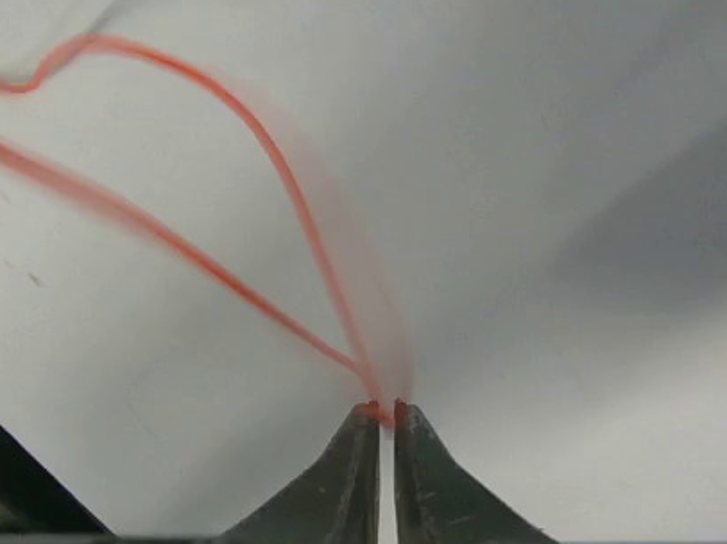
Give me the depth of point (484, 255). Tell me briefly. About 176mm.
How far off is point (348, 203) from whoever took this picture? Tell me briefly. About 181mm from the camera.
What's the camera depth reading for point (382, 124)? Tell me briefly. About 173mm from the camera.
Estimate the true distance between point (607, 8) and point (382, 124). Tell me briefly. Just about 56mm.
